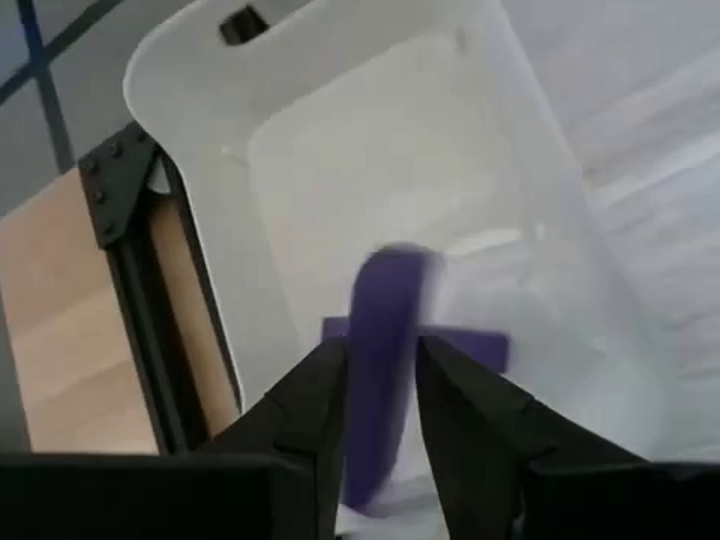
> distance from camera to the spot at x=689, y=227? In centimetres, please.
Maybe 19.9 centimetres.
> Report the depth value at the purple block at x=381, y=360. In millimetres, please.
It's about 115 millimetres away.
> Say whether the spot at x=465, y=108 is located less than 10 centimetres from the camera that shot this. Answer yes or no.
No.
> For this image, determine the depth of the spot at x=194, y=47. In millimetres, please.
Roughly 201 millimetres.
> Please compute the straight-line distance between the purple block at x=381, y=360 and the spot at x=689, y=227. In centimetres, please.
Looks like 15.4 centimetres.
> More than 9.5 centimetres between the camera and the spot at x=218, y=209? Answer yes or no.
Yes.
